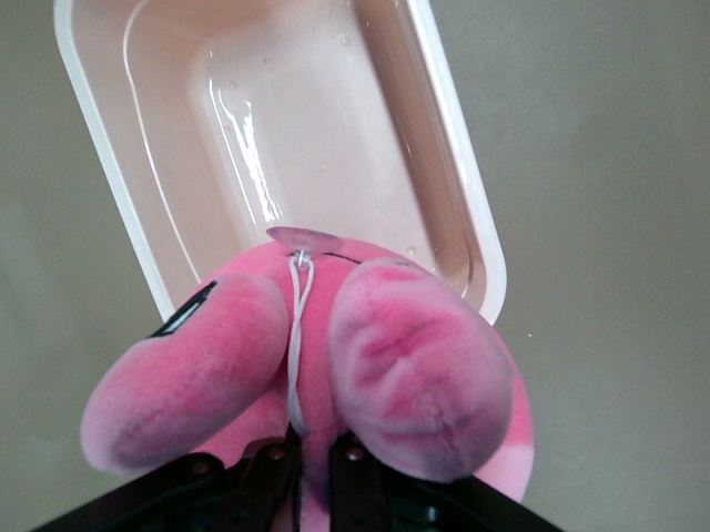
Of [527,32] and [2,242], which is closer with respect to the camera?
[527,32]

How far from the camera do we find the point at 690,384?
1.321 ft

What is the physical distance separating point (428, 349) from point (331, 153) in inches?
12.91

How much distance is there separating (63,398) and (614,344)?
1.956 ft

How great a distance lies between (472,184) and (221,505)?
22.3 centimetres

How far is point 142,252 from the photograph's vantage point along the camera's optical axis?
0.998 ft

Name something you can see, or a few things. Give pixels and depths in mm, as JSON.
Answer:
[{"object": "toy", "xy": [422, 356], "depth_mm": 105}]

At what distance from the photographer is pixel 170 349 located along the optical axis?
0.114m

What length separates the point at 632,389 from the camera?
16.15 inches

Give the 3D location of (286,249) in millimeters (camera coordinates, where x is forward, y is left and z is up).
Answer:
(156, 26, 6)

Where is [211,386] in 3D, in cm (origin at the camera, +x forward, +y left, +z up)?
(11.1, 3.8, -3.1)

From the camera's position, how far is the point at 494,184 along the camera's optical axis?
39.4 centimetres

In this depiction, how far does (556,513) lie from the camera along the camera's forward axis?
17.40 inches

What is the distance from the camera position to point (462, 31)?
1.232 ft

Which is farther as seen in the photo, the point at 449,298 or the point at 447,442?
the point at 449,298

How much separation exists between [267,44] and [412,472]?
0.400 metres

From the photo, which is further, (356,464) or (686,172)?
(686,172)

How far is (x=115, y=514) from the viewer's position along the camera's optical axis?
9.3cm
